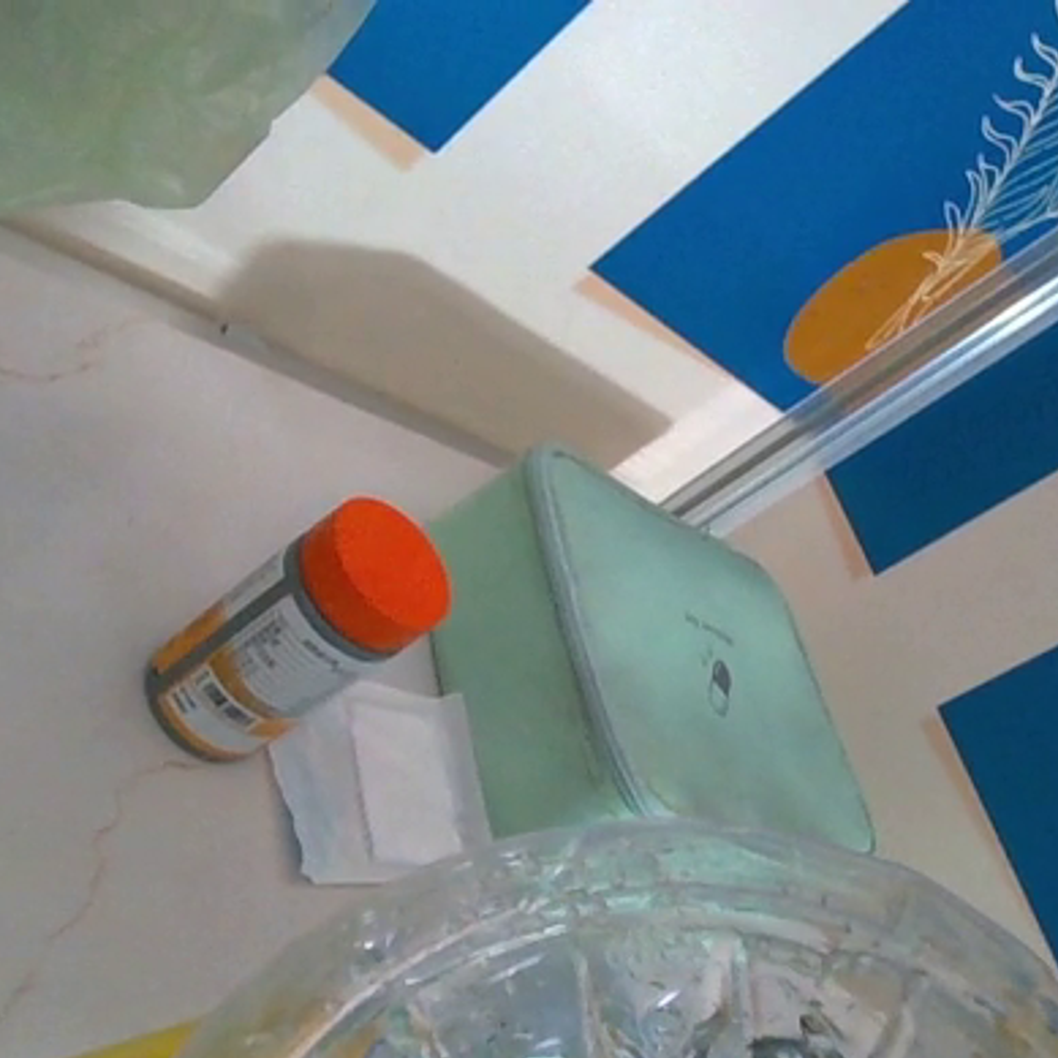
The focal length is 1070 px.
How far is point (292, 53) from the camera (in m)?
0.12
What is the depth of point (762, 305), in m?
0.70
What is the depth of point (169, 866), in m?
0.36
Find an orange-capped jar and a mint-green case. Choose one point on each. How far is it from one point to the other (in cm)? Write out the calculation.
Orange-capped jar: pixel (354, 591), depth ≈ 34.2 cm
Mint-green case: pixel (626, 659), depth ≈ 50.5 cm
Gap in the image plane ≈ 8.7 cm
Depth gap = 50.5 − 34.2 = 16.3 cm
Total distance = √(gap in the image plane² + depth gap²) = √(8.7² + 16.3²) = 18.5 cm
